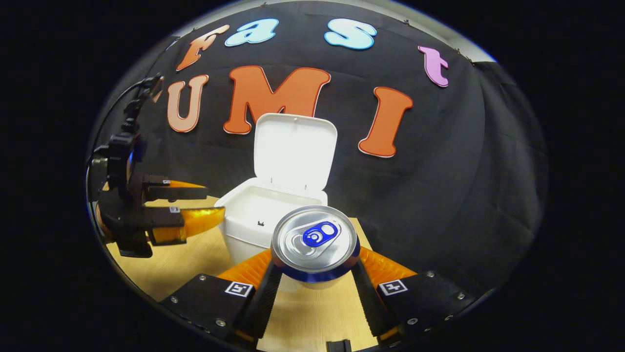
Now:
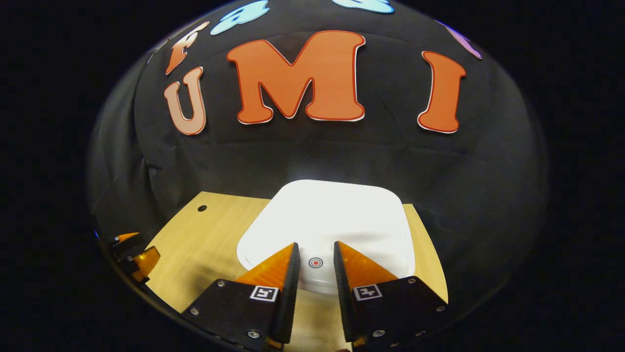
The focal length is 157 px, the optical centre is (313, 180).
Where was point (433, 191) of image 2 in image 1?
[375, 206]
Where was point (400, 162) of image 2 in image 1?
[342, 178]
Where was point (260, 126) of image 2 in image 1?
[239, 136]
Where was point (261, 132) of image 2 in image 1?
[238, 141]
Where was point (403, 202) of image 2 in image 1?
[348, 216]
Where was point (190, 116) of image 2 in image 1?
[184, 116]
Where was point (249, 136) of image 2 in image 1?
[228, 142]
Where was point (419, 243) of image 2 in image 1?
hidden
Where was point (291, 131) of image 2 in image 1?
hidden
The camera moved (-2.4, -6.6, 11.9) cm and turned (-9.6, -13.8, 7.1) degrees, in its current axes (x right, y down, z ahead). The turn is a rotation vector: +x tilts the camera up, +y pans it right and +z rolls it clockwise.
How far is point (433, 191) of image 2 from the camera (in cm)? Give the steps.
Match in image 1: (375, 206)
Lens distortion: too large to triangulate
Depth ≈ 48.6 cm
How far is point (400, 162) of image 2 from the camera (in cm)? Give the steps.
Match in image 1: (342, 178)
Lens distortion: too large to triangulate
Depth ≈ 43.0 cm
